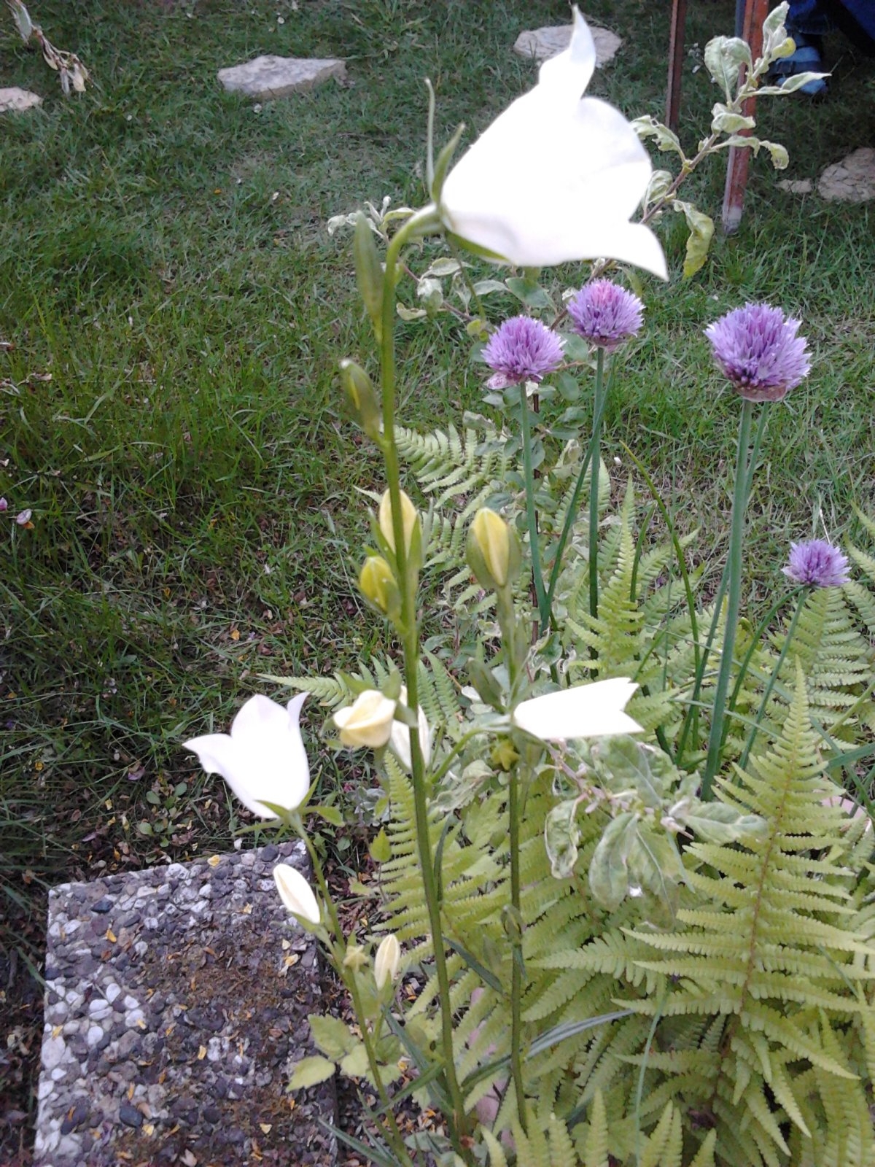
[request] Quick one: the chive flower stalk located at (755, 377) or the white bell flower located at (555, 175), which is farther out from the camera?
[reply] chive flower stalk
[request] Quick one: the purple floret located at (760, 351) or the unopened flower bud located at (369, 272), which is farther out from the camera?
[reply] purple floret
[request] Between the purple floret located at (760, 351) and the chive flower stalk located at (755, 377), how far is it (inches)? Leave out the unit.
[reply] 0.4
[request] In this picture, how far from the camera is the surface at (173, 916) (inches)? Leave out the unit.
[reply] 25.7
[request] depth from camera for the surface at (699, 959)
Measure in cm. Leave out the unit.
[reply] 49.9
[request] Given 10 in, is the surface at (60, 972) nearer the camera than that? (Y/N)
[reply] N
